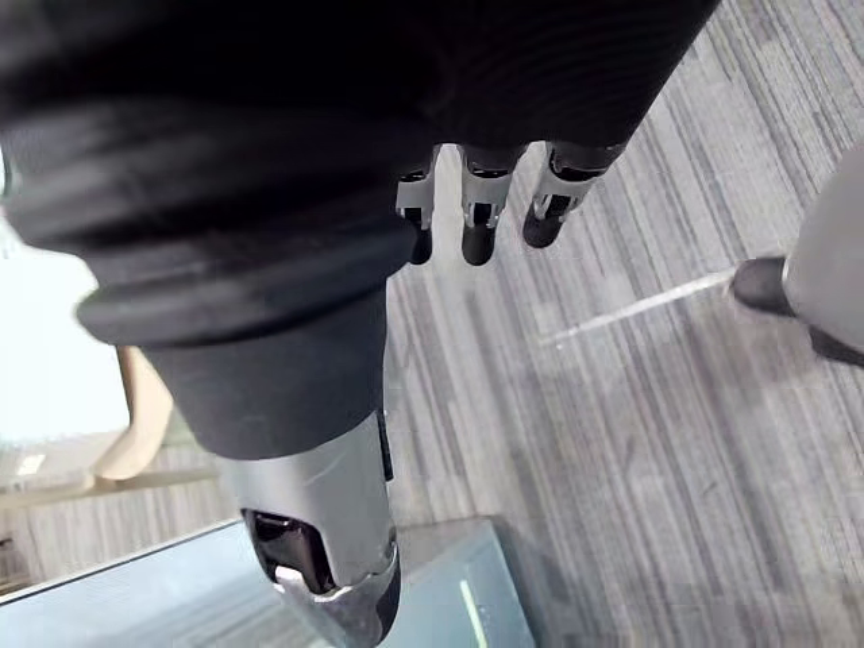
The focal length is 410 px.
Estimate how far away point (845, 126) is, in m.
0.442
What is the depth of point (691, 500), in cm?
54.1
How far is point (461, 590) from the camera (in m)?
0.578
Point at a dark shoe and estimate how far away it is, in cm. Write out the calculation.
Location: (758, 282)
Endpoints: (755, 260), (764, 310)
Apparent size = sqrt((764 - 755)**2 + (310 - 260)**2) = 51 px
True size ~ 6.2 cm
Depth = focal length * true size / apparent size = 410 * 6.2 / 51 = 49.8 cm
